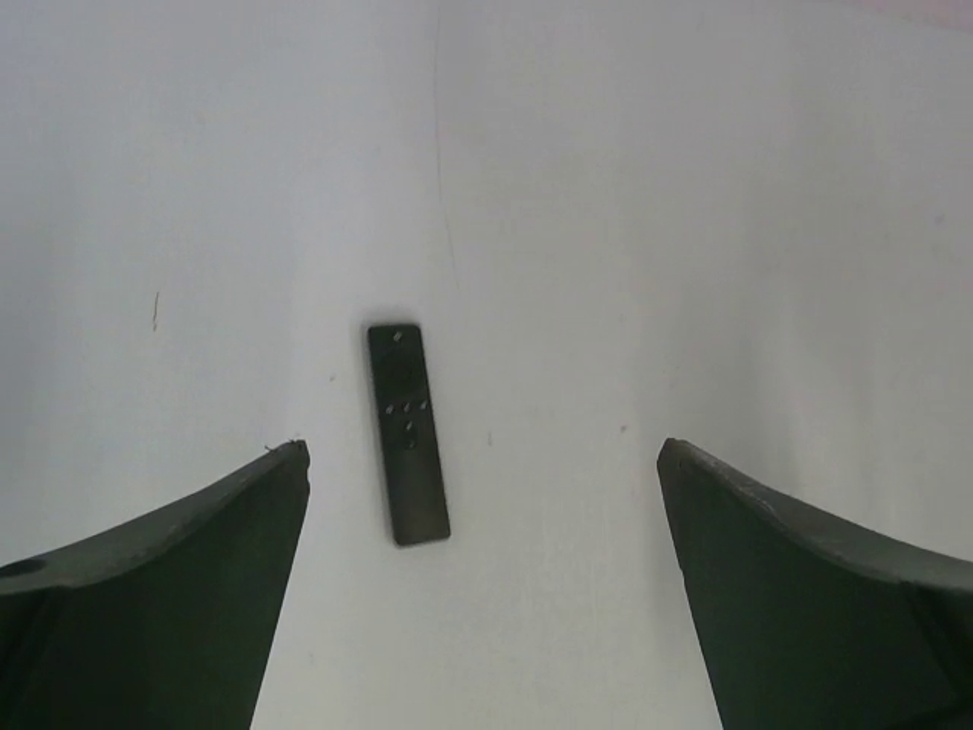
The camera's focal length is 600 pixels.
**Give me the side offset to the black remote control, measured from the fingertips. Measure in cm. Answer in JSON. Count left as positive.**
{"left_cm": 5.5}

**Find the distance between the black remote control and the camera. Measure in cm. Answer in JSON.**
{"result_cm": 40.0}

